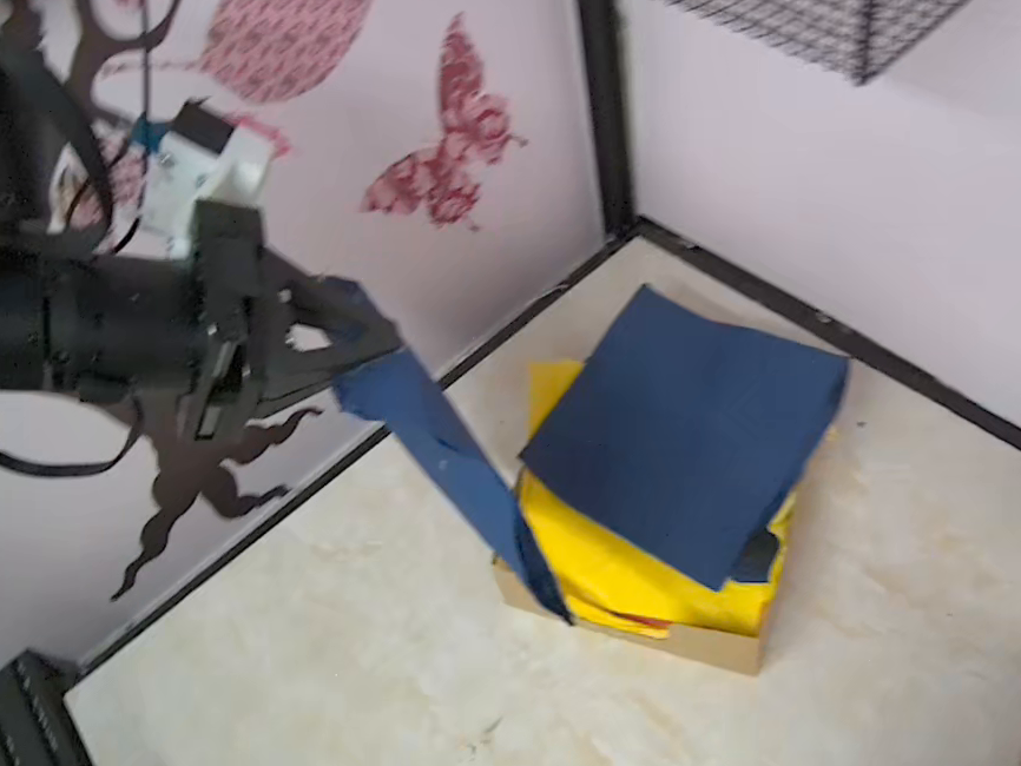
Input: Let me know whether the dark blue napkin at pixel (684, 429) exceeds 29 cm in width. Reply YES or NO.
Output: NO
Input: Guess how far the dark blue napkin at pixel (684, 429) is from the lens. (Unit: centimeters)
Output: 63.3 cm or so.
